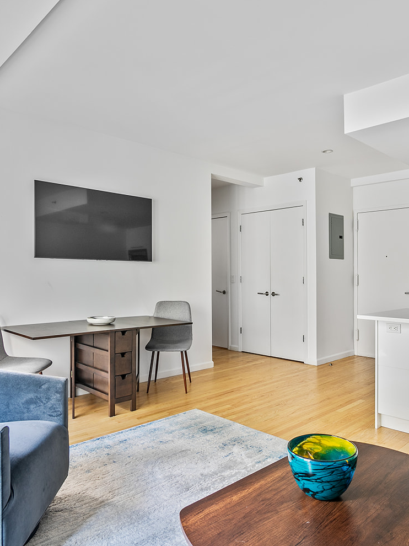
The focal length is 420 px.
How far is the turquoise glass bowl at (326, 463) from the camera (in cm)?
125.9
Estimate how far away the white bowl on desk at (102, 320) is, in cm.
355.7
